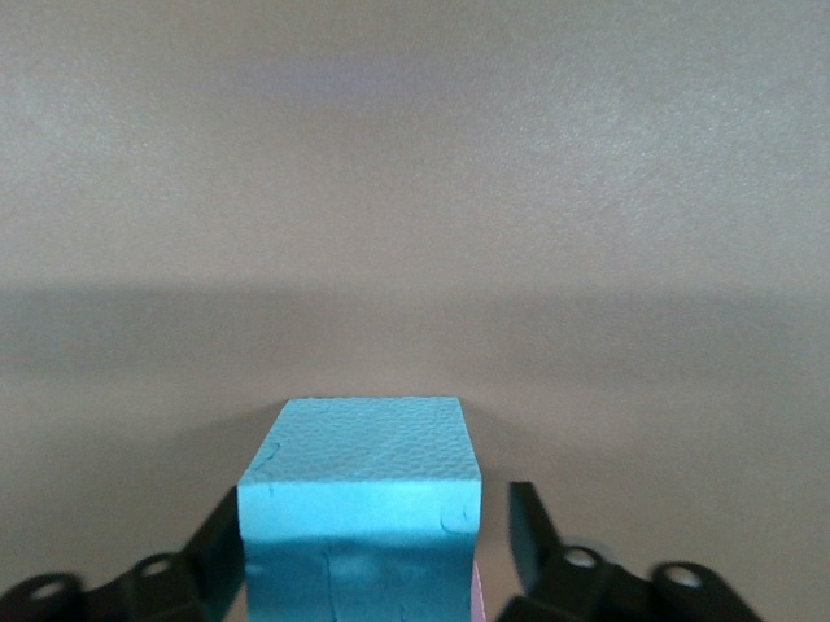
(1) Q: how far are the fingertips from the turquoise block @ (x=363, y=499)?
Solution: 0.051 m
